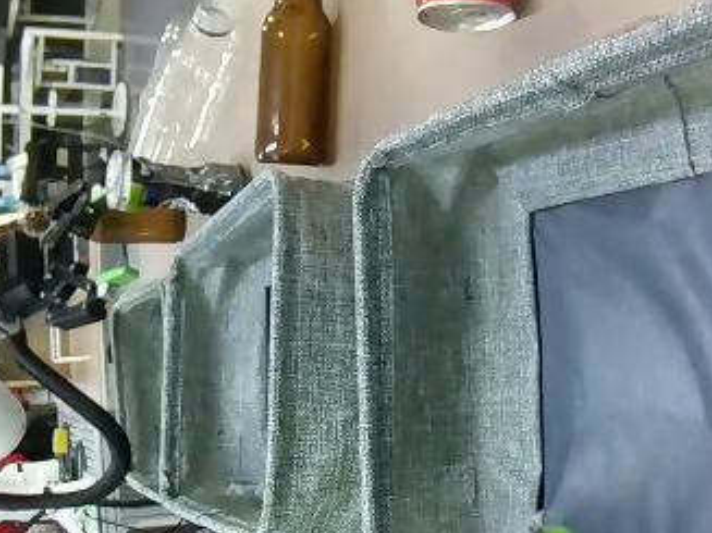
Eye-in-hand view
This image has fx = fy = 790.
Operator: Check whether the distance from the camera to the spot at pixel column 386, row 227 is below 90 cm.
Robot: Yes
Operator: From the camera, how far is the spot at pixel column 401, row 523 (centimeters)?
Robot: 37.9
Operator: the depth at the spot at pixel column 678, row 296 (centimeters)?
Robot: 30.6
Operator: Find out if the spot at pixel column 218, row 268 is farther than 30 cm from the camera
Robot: Yes
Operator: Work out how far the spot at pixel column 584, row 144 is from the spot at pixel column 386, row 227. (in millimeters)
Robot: 103
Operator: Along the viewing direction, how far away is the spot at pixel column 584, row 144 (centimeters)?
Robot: 34.2
